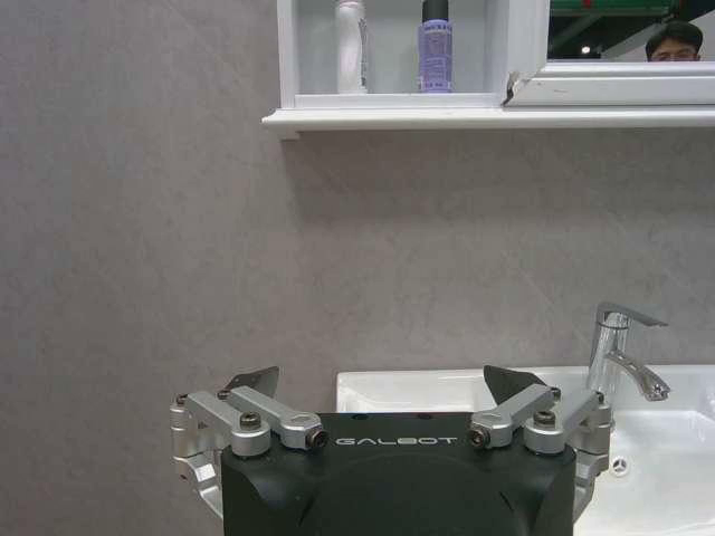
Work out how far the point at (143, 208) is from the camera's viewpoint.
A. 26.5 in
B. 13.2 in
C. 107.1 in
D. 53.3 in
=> A
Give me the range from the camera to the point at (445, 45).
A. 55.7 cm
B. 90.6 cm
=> A
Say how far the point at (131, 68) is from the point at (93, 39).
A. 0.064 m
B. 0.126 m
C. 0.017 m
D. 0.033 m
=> A
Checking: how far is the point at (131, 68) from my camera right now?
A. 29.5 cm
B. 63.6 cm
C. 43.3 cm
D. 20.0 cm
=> B
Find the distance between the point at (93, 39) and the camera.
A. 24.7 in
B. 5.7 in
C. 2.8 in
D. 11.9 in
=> A
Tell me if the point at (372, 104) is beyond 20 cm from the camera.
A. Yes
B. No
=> A
